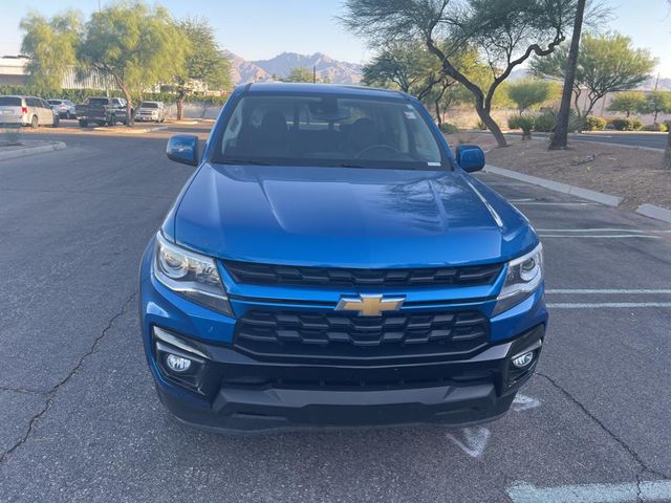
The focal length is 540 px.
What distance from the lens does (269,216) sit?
2498mm

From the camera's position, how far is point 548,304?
504 centimetres

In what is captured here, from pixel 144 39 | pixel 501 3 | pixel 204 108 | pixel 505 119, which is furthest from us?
pixel 204 108

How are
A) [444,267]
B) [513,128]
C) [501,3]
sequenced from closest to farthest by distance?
1. [444,267]
2. [501,3]
3. [513,128]

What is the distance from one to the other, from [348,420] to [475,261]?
0.89 metres

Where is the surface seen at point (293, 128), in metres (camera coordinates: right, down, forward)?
(-0.31, -0.89, 3.88)

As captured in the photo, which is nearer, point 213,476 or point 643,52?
point 213,476

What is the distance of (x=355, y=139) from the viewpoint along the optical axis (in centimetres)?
392

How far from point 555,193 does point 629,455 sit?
10.9 meters

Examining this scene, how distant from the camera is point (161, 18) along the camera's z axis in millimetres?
32969

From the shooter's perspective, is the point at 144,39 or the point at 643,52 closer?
the point at 144,39

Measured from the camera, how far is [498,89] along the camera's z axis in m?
52.8

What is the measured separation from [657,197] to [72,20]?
3321cm

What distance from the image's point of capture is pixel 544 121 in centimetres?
2642

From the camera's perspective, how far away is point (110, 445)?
2777mm

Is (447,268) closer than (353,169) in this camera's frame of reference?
Yes

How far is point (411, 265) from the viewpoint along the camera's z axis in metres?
2.29

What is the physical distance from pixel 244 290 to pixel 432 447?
55.9 inches

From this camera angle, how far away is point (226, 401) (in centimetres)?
227

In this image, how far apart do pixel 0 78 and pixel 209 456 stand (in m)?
74.3

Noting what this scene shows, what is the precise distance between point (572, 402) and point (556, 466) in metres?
0.72

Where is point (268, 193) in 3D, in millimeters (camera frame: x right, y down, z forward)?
(-346, -302, 2803)

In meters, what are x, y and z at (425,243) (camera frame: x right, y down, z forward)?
(0.40, -0.03, 2.38)
